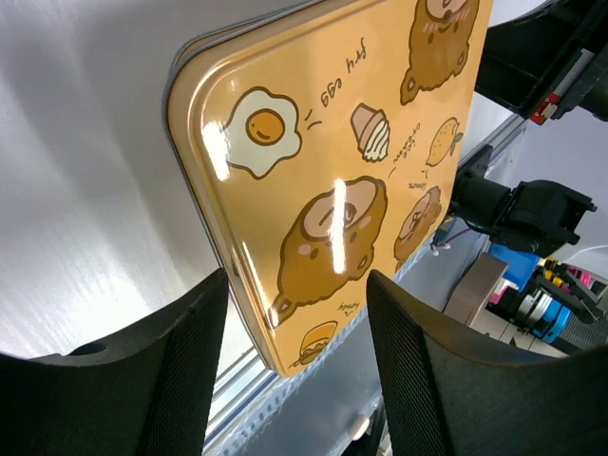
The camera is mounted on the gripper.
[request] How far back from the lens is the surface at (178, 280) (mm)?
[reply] Depth: 208mm.
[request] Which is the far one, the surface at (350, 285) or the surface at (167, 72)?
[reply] Farther: the surface at (350, 285)
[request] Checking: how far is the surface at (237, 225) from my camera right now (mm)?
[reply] About 169mm.
